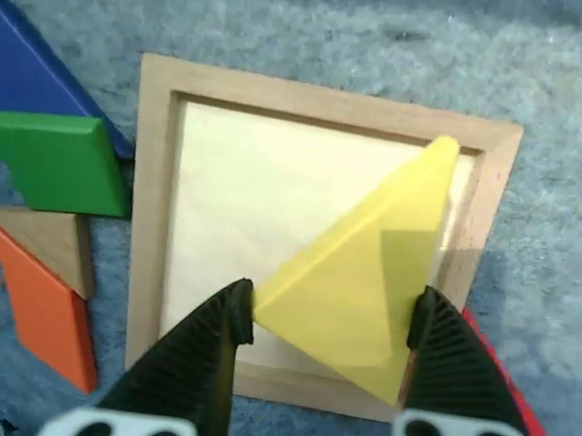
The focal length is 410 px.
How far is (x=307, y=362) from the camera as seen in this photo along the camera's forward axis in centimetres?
16.1

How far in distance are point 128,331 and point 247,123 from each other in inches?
3.61

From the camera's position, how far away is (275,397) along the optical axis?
162 mm

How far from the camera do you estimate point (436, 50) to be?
0.427ft

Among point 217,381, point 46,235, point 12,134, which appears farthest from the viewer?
point 46,235

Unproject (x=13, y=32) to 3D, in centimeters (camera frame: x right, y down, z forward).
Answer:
(-9.1, -5.9, 12.8)

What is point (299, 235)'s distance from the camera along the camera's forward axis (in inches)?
5.80

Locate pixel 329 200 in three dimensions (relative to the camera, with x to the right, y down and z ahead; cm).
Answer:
(1.0, -0.6, 14.3)

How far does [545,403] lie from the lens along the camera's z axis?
0.165 meters

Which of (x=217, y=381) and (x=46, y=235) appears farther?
(x=46, y=235)

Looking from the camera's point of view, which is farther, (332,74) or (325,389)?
(325,389)

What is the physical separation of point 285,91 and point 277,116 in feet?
0.035

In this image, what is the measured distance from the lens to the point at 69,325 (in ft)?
0.518

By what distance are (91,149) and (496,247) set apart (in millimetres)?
140

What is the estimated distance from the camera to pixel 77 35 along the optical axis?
0.136 m

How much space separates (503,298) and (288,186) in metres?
0.090

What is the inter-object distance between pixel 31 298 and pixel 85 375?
38mm

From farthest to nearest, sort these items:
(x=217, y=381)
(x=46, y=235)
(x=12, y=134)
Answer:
(x=46, y=235) > (x=12, y=134) > (x=217, y=381)

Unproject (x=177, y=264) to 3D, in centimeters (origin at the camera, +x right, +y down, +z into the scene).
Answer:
(-4.6, 1.7, 15.3)

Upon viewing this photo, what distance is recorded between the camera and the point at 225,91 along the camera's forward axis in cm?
12.9

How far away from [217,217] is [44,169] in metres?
0.057

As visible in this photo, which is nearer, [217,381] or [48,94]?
[217,381]

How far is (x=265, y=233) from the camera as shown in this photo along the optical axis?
0.148 metres
